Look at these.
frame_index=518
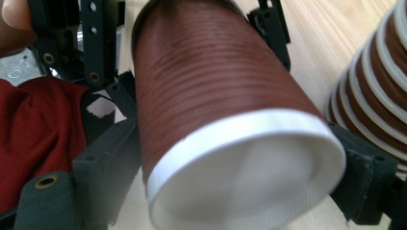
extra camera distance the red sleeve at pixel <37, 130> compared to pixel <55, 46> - 13 centimetres
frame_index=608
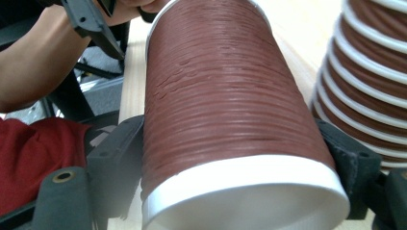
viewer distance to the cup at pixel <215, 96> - 6 centimetres
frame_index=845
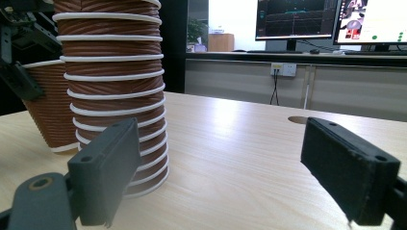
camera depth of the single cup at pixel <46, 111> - 25 centimetres
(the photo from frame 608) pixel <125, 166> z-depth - 6 centimetres
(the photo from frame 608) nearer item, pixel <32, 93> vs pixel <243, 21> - pixel <243, 21>
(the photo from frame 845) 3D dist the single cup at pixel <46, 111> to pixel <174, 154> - 16 centimetres
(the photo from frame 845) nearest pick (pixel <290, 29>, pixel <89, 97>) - pixel <89, 97>
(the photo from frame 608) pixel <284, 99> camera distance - 6 centimetres
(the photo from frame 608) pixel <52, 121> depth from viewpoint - 33 centimetres
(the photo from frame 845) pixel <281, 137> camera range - 33 centimetres
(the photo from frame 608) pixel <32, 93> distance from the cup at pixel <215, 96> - 33 centimetres
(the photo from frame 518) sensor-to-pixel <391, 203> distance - 6 centimetres
